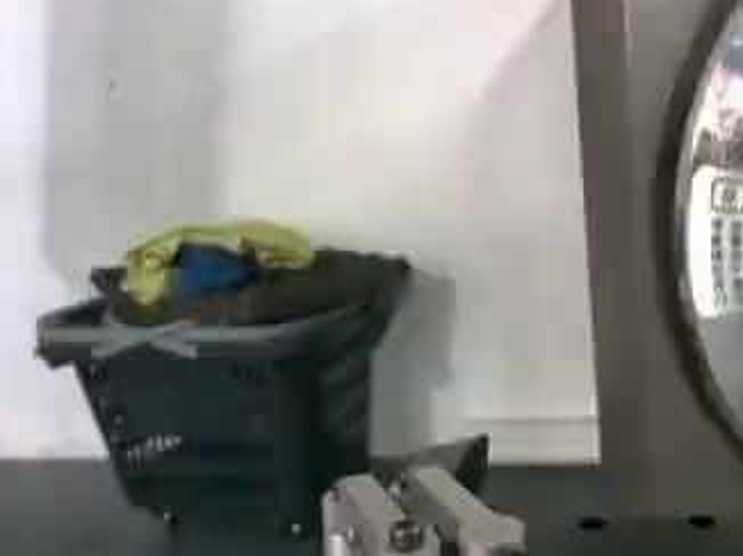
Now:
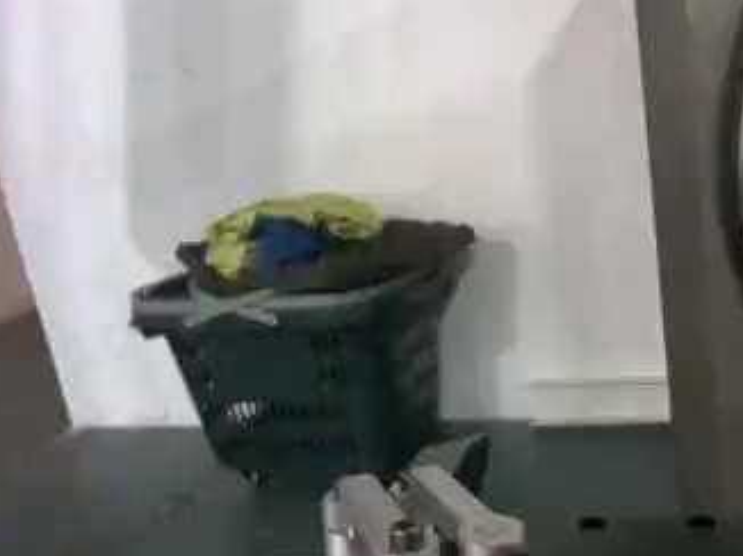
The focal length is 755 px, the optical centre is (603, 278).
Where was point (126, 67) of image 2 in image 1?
[46, 79]
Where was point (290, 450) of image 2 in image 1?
[206, 488]
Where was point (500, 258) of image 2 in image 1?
[437, 293]
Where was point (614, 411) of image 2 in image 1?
[549, 450]
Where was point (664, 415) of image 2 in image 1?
[594, 457]
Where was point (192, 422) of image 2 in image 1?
[99, 457]
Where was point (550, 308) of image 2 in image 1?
[487, 344]
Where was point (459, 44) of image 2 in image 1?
[402, 73]
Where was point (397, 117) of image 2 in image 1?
[335, 144]
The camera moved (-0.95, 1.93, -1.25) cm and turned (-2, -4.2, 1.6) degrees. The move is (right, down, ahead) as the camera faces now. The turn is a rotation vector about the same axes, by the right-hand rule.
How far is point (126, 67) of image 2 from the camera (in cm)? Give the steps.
In image 1: (46, 79)
Lens distortion: small
With the camera's turn undone = (46, 79) rotated by (2, 4.2, -1.6) degrees = (117, 75)
Parallax in x = 117 - 126 = -9 px, too small to triangulate
Estimated depth ≈ 135.5 cm
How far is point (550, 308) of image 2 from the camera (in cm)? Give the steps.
In image 1: (487, 344)
Lens distortion: small
With the camera's turn undone = (487, 344) rotated by (2, 4.2, -1.6) degrees = (545, 319)
Parallax in y = 319 - 308 = 11 px
Pixels from centre = 319 - 278 = 41 px
Depth = (focal length · move down - pixels from centre · move ahead) / parallax = (755 · 1.93 - 41 · (-1.25)) / 11 = (1457.15 - (-51.25)) / 11 = 1508.4 / 11 = 137.1 cm
